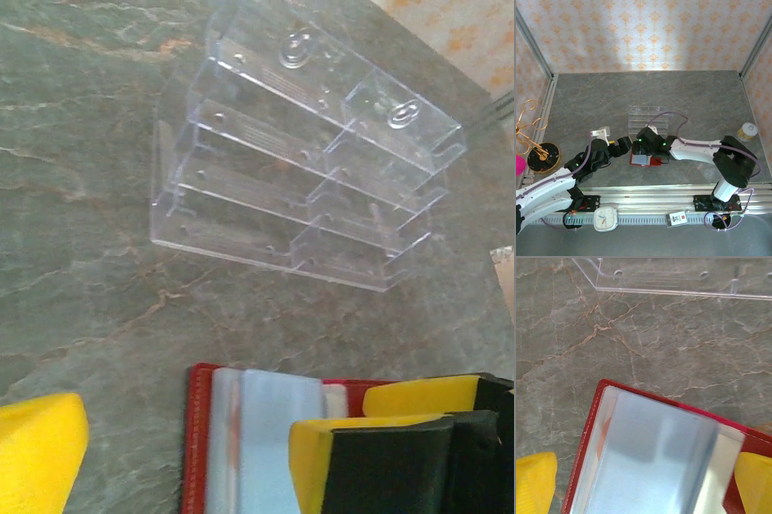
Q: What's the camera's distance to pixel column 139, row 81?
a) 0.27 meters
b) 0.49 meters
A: a
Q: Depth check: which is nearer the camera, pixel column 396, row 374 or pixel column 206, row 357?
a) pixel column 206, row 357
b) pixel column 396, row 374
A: a
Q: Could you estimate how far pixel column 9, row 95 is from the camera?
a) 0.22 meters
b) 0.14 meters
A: a
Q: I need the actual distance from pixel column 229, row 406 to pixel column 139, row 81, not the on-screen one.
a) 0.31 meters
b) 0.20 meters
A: b
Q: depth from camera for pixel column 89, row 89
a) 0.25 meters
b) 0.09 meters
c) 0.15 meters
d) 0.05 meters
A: a
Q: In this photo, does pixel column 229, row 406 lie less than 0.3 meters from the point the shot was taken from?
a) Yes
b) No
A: a
